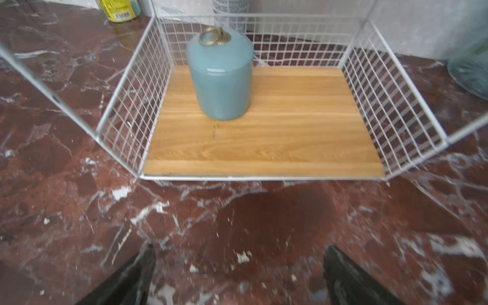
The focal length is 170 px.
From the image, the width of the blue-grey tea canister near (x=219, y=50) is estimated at 0.067 metres.
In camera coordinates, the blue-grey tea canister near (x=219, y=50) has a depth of 0.171 metres.
